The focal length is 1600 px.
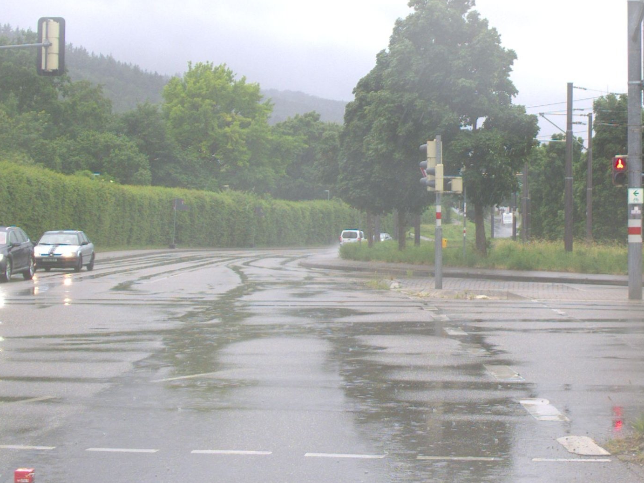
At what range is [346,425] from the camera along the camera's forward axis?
11716 mm

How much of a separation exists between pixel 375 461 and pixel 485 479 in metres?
0.90

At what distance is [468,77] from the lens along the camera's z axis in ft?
171

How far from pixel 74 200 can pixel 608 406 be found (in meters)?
68.6

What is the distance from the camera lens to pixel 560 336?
2090 cm

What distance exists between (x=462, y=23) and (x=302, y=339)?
112ft

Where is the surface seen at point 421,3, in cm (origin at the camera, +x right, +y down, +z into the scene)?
(343, -810, 5468)

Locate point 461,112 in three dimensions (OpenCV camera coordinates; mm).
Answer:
(4573, -4175, 52171)

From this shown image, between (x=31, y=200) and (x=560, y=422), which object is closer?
(x=560, y=422)

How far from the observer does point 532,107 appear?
53.2m

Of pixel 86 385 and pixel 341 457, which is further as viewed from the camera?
pixel 86 385

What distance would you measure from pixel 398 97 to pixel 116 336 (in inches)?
1329

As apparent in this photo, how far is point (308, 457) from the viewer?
33.3 feet

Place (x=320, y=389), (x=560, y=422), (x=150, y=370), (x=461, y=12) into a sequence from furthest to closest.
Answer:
1. (x=461, y=12)
2. (x=150, y=370)
3. (x=320, y=389)
4. (x=560, y=422)

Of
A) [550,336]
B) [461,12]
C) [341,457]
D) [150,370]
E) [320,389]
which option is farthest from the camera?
[461,12]

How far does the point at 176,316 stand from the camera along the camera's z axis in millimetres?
24691

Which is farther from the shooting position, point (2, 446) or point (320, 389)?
point (320, 389)

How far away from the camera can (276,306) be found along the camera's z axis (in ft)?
90.9

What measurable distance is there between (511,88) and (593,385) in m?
40.1

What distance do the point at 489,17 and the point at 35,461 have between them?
147 ft

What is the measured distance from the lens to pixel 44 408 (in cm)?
1272

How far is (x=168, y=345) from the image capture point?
1890 centimetres

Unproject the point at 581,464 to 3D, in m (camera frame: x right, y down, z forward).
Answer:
(1.60, 1.37, 9.85)
